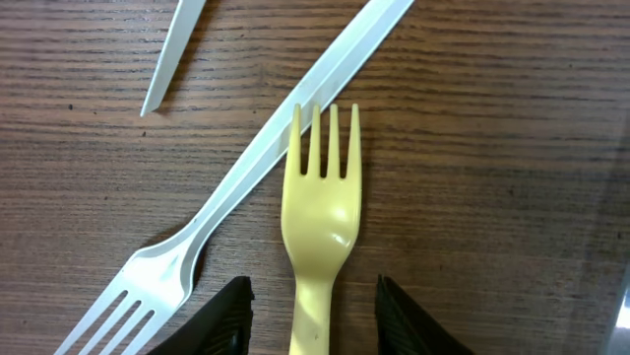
Operator: Measure the surface at <556, 155> to the yellow plastic fork at <320, 212>, straight line. (Unit: meters) Just the number. Not visible? Then just say skip.
Robot: 0.076
Operator: What's the depth to the surface at <430, 191>, in meters? Just the number.
Robot: 0.105
Operator: How far back from the lens is the white plastic fork at <251, 163>, in meters? Just the number. Not visible? Then just say skip.
Robot: 0.106
Operator: How far apart are the surface at <554, 100> and the surface at <455, 227> in real space, point to point, in meters? Just the number.
Robot: 0.048
